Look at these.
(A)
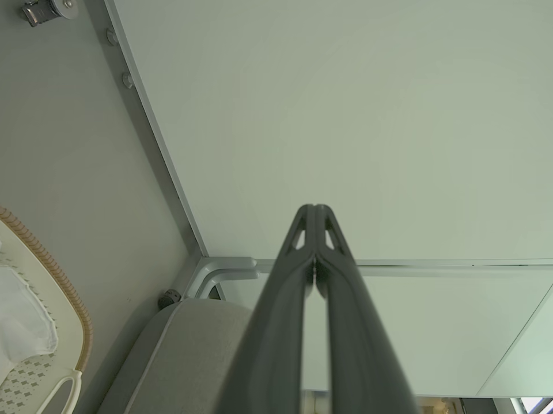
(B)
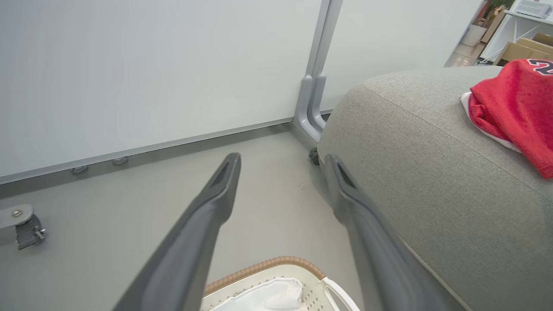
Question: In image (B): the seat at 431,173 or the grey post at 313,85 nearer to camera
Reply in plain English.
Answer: The seat is closer to the camera.

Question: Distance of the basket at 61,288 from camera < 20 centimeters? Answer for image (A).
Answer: No

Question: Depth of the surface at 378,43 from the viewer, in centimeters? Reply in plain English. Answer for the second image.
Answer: Estimated at 76.3 centimeters.

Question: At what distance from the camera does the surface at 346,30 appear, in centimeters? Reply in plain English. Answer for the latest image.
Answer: Estimated at 65.6 centimeters.

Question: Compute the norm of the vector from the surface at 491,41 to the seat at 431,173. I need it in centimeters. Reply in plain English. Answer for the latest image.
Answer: Around 386.1 centimeters.

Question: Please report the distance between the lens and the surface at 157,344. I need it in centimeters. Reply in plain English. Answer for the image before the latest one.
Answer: Maybe 67.5 centimeters.

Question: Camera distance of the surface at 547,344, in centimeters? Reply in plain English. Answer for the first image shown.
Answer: Approximately 87.2 centimeters.

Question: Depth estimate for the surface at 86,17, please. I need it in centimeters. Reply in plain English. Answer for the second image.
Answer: Maybe 33.6 centimeters.

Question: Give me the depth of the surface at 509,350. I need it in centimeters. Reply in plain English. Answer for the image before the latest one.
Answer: 92.2 centimeters.

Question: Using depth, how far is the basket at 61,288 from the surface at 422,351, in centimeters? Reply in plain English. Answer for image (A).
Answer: 111.9 centimeters

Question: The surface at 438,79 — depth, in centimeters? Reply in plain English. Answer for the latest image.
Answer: Close to 45.8 centimeters.

